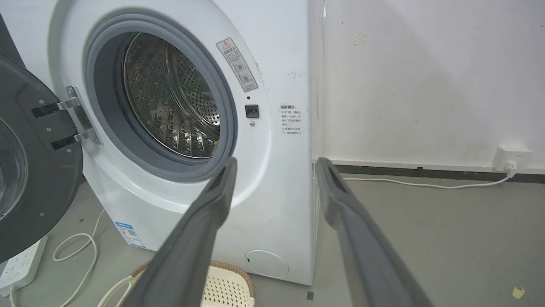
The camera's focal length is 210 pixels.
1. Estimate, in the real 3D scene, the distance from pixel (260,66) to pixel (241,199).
0.26 m
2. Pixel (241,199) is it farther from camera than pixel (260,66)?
yes
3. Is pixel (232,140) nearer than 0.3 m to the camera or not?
no
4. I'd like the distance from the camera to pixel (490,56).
0.61 m
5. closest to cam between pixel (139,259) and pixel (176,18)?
pixel (176,18)
